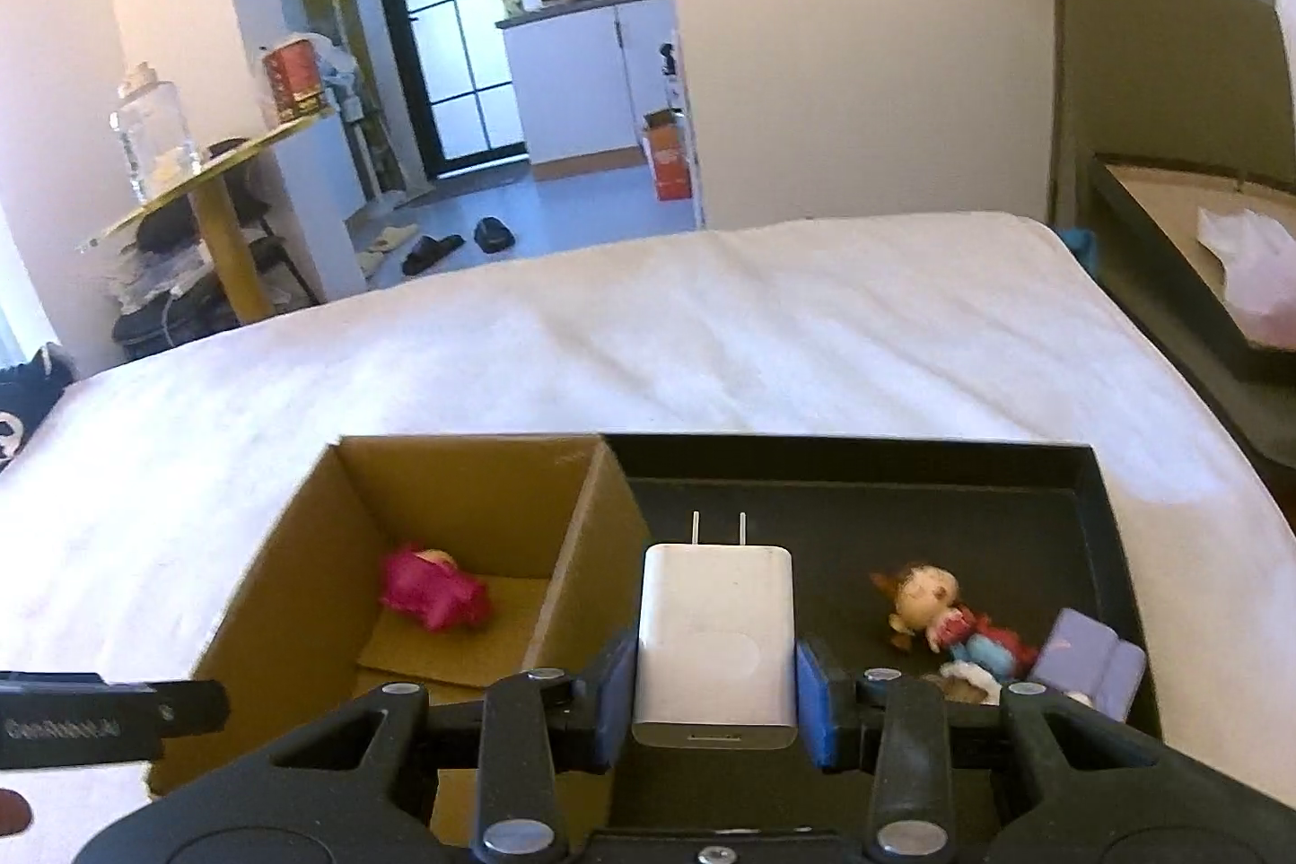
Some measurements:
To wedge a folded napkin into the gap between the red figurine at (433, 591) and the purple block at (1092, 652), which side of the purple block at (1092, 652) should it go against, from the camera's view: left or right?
Left
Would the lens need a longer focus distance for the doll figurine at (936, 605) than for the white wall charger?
Yes
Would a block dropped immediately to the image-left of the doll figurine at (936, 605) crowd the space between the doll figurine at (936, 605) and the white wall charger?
Yes
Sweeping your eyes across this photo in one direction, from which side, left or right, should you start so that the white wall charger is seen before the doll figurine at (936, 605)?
Left
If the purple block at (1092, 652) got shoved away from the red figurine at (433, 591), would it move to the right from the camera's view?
Yes
